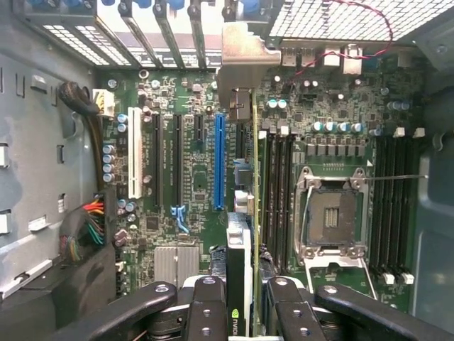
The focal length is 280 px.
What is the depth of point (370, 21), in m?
0.203
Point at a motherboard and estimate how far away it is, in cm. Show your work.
Position in the image: (176, 164)
Opposite edges: (104, 177), (416, 184)
Size in pixels = sqrt((416 - 104)**2 + (184 - 177)**2) = 312 px
Physical size ~ 31.8 cm
Distance from the camera = focal length * physical size / size in pixels = 280 * 31.8 / 312 = 28.5 cm
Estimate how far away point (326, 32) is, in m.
0.227
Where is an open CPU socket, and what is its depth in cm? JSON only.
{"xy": [333, 213], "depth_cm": 28.7}
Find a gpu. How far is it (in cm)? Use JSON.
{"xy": [241, 263], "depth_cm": 12.2}
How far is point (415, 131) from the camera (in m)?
0.269
